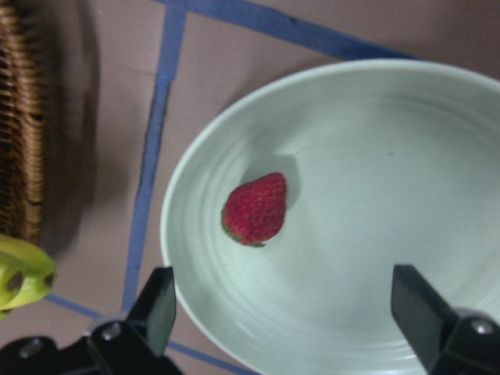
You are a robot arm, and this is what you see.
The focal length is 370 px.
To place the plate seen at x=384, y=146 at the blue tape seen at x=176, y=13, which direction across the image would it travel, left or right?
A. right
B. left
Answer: B
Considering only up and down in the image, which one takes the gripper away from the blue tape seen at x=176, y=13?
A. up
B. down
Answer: B
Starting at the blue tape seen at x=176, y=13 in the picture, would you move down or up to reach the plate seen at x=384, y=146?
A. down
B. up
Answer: A
